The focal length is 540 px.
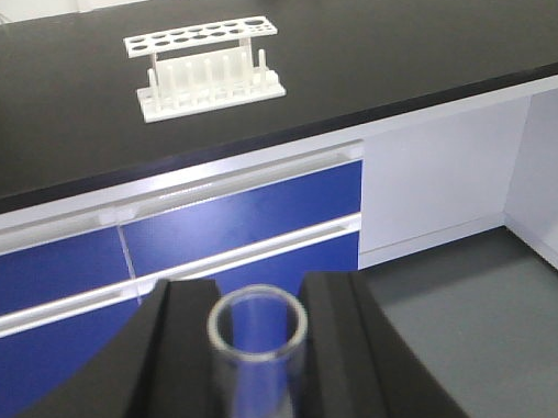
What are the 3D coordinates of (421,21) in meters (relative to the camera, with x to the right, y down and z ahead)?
(0.271, -0.359, 1.030)

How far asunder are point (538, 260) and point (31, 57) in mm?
1418

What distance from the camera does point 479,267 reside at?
5.228ft

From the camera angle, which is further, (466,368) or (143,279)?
(466,368)

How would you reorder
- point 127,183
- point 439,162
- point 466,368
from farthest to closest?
1. point 439,162
2. point 466,368
3. point 127,183

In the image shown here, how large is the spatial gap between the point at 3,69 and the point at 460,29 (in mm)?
830

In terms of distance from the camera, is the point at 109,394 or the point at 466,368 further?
the point at 466,368

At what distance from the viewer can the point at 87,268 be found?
2.545 feet

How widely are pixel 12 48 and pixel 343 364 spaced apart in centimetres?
113.6

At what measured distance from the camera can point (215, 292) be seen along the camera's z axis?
11.0 centimetres

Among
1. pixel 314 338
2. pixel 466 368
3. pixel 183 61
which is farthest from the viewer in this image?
pixel 466 368

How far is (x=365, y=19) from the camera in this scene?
1.06 meters

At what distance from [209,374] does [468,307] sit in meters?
1.50

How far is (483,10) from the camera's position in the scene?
1.06 meters

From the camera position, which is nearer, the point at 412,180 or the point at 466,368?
the point at 466,368

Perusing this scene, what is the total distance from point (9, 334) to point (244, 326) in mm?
804

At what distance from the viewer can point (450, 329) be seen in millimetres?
1422

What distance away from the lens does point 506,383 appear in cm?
129.6

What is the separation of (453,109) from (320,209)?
9.99 inches

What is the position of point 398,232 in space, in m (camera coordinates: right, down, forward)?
(0.339, 0.065, 1.562)

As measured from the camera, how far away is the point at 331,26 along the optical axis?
40.97 inches

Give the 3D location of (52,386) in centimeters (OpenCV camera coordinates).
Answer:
(-36.1, 28.3, 87.0)

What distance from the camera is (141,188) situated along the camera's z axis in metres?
0.73
